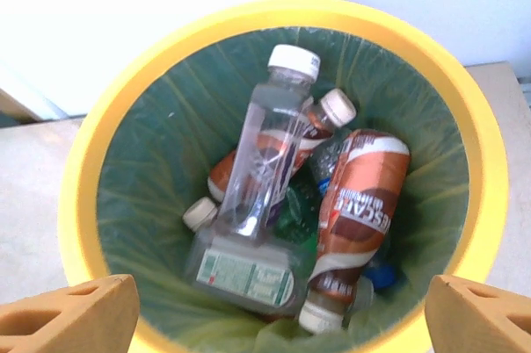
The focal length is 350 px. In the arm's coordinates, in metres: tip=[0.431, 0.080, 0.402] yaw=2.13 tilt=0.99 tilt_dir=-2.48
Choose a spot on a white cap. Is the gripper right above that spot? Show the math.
White cap: pixel (294, 61)
Spot straight below the gripper: (324, 335)
Error right in the picture ≈ -0.005 m
Error up in the picture ≈ 0.182 m
Picture right, in the arm's axes = (cos(yaw), sin(yaw)) = (cos(2.13), sin(2.13)) = (-0.531, 0.848)
Picture up, in the arm's axes = (-sin(yaw), cos(yaw)) = (-0.848, -0.531)
Move = error right * picture right + error up * picture up = -0.005 * (-0.531, 0.848) + 0.182 * (-0.848, -0.531) = (-0.152, -0.101) m
New position = tip + move = (0.431, 0.080) + (-0.152, -0.101) = (0.279, -0.021) m
Length of the move = sqrt((-0.152)^2 + (-0.101)^2) = 0.182 m
Lined up (within 0.02 m)? 0.182 >= 0.02, so no
